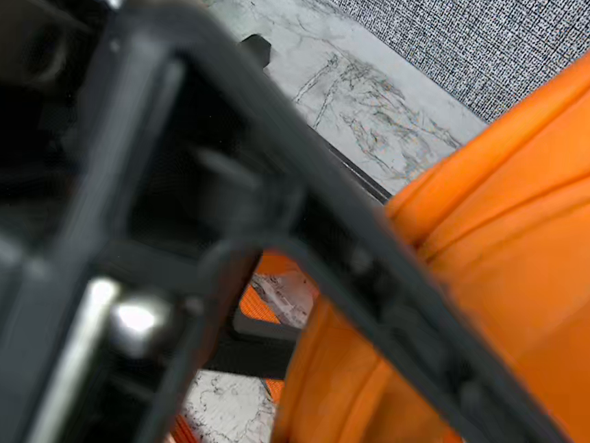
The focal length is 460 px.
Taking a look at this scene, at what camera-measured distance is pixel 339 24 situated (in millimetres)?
686

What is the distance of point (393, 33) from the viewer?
692 mm

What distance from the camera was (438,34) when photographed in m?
0.644

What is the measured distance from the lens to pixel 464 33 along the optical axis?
24.47 inches

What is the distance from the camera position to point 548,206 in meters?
0.075

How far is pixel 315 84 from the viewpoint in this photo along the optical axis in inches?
23.69

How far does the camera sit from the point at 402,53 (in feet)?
2.276

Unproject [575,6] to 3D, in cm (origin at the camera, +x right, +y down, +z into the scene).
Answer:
(32.2, -22.8, 52.4)

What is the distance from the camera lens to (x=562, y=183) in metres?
0.075

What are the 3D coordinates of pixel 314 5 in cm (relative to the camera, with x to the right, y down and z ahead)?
(3.1, -29.7, 69.7)

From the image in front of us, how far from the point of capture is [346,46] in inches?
25.95

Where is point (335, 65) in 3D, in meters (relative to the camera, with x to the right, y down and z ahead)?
(0.056, -0.195, 0.631)
